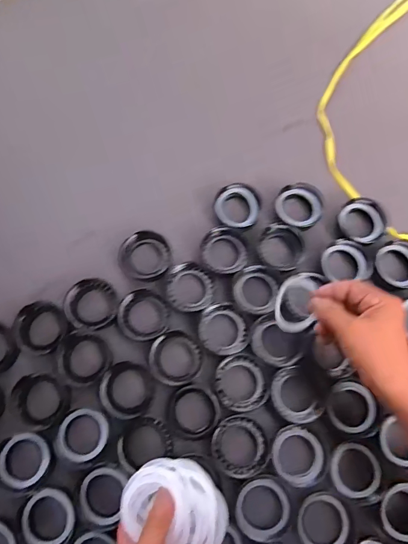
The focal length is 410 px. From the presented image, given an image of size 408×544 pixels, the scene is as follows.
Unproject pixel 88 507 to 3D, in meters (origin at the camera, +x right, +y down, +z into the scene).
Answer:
(-0.131, 0.268, 0.463)

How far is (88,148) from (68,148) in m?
0.04

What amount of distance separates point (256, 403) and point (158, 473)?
177 mm

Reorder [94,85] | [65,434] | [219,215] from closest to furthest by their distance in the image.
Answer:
[65,434] → [219,215] → [94,85]

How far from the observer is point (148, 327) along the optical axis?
53.0 cm

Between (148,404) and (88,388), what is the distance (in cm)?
7.7

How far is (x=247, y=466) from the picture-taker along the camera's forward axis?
1.586ft

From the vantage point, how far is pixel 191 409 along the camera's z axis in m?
0.51

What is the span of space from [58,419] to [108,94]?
2.148 feet

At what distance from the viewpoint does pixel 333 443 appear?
48.8 cm

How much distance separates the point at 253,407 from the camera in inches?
20.05

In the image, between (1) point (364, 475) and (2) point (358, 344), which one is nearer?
(2) point (358, 344)

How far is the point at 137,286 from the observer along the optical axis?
0.55 m

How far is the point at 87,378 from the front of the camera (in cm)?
50.5

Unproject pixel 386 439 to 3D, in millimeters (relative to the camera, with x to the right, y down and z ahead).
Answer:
(220, 202, 490)

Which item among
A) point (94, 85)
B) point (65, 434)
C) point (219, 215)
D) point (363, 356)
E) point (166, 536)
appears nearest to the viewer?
point (166, 536)

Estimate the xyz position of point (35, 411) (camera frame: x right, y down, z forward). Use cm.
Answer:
(-21.1, 17.6, 51.2)

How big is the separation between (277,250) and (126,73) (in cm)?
54.8

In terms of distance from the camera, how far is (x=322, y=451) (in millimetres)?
484

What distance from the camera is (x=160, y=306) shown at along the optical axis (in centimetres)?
54.0

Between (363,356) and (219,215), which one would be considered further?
(219,215)

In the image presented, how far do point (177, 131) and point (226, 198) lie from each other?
383 millimetres

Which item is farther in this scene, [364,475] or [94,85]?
[94,85]
